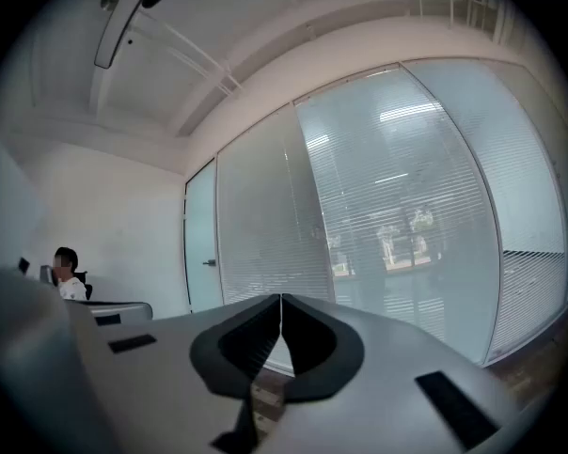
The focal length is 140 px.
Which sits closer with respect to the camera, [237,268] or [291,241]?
[291,241]

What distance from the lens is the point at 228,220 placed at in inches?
59.26

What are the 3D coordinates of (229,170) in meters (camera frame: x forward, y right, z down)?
(1.587, -0.651, -0.686)

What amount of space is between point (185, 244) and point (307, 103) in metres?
2.62

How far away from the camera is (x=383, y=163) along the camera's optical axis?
802 mm

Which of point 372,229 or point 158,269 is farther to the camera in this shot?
point 158,269

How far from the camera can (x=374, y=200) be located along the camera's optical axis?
827 mm

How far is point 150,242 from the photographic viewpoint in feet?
5.72

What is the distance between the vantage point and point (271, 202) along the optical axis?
4.048 feet

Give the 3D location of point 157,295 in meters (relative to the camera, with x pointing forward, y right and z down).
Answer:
(1.634, -1.968, 1.080)

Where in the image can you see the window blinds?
[401,195]

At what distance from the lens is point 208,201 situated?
5.904ft

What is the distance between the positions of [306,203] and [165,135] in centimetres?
323.3

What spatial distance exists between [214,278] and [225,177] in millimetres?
1267

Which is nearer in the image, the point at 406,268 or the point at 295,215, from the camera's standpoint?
the point at 406,268

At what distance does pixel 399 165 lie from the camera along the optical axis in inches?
29.47

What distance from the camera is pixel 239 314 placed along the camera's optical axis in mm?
76

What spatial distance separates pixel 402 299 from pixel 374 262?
30.1 centimetres
